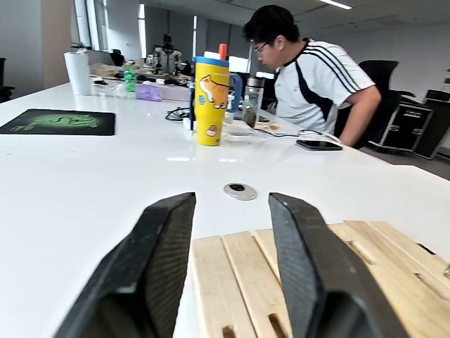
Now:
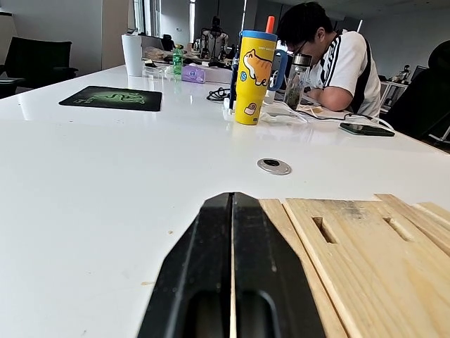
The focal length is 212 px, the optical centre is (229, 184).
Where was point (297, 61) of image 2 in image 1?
[250, 83]
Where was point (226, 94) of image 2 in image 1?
[185, 113]
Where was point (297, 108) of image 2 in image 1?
[255, 126]
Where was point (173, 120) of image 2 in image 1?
[130, 145]
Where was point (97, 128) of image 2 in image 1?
[39, 162]
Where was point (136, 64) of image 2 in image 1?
[83, 83]
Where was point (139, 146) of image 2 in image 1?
[92, 180]
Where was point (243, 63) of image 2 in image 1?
[200, 88]
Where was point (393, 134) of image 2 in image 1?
[341, 147]
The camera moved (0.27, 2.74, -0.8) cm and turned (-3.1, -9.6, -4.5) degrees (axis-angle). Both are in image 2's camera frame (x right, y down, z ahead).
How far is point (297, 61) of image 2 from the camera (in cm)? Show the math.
Same point in image 1: (250, 83)
Lens distortion: small
With the camera's turn undone = (250, 83) rotated by (3.1, 9.6, 4.5) degrees = (297, 68)
Disparity in y = 68 − 61 = 7 px, too small to triangulate
Estimated depth ≈ 74.2 cm
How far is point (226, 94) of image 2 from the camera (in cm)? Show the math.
Same point in image 1: (185, 113)
Lens distortion: small
With the camera's turn undone = (185, 113) rotated by (3.1, 9.6, 4.5) degrees = (227, 100)
Disparity in y = 100 − 94 = 6 px, too small to triangulate
Estimated depth ≈ 89.7 cm
